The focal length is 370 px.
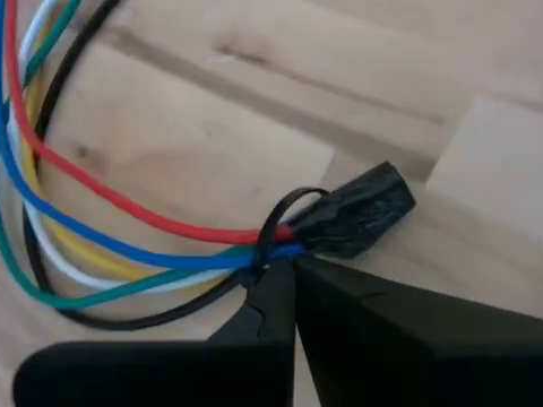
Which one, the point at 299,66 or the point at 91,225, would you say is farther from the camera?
the point at 91,225

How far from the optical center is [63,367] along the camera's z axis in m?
0.04

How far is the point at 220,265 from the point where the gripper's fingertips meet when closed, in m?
0.04

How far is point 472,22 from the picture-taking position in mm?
116

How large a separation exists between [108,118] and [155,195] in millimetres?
47

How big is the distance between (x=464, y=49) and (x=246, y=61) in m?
0.08

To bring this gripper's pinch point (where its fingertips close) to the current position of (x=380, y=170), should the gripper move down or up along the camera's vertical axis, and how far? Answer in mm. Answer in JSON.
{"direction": "up", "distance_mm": 29}

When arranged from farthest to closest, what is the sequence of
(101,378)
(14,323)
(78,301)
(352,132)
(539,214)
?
(14,323)
(78,301)
(352,132)
(539,214)
(101,378)

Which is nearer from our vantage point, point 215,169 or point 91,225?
point 215,169

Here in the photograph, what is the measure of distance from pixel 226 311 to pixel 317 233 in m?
0.05

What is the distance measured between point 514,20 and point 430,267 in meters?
0.08

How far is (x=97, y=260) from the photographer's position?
162mm

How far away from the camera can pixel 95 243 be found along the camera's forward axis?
16.5cm

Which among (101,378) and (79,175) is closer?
(101,378)

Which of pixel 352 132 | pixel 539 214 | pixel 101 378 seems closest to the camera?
pixel 101 378

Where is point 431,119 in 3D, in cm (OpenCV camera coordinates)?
(5.1, -2.7, 11.9)

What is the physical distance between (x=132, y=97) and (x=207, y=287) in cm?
9.2

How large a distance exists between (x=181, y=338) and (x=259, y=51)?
0.12 m

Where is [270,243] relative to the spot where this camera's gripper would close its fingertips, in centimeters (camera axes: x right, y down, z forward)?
(-0.7, -0.5, 1.7)

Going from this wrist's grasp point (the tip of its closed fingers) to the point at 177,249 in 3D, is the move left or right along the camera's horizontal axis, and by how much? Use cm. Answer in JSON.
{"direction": "left", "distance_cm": 4.6}

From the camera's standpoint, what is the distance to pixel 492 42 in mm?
114

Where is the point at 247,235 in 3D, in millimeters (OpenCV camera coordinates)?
(-9, 12, 134)

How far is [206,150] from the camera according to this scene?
0.486 ft

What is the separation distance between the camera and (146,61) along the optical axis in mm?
162

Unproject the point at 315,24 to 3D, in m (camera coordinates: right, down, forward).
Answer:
(0.016, -0.066, 0.135)

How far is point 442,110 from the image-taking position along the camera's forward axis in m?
0.12

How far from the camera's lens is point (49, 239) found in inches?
6.81
